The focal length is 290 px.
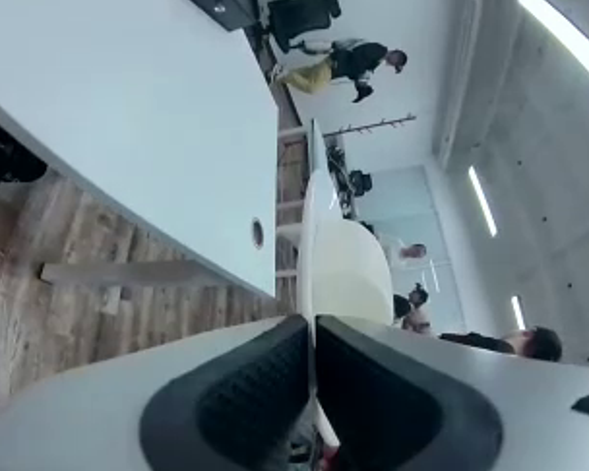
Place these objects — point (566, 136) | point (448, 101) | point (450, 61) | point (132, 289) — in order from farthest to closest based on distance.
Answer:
point (448, 101) → point (450, 61) → point (566, 136) → point (132, 289)

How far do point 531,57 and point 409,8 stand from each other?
1798mm

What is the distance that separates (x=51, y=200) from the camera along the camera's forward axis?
81.1 centimetres

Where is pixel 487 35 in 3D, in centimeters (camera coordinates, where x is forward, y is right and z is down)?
(256.6, 232.9, -229.2)

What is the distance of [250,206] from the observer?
0.59m

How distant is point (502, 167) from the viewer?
13.604 ft

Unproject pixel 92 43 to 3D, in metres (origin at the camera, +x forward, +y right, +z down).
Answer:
(0.212, -0.199, -0.174)

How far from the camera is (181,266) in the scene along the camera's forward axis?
636 mm

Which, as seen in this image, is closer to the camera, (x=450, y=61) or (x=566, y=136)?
(x=566, y=136)

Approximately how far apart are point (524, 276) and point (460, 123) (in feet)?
8.93

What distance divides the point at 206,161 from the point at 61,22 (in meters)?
0.27

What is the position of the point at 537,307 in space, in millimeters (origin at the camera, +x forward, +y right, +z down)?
(3780, 3686, 1270)

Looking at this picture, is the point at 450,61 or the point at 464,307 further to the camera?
the point at 464,307

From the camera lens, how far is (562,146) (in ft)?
8.77

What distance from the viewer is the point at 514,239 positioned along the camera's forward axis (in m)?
4.25

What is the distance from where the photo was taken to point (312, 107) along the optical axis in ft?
13.44

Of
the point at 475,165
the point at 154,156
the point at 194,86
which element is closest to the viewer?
the point at 154,156

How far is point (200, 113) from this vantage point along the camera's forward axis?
0.41 m

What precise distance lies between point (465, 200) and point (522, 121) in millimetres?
1801

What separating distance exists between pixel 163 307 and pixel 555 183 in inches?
174.50

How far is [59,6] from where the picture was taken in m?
0.17

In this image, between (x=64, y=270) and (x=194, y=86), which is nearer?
(x=194, y=86)

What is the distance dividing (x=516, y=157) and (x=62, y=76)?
5154mm
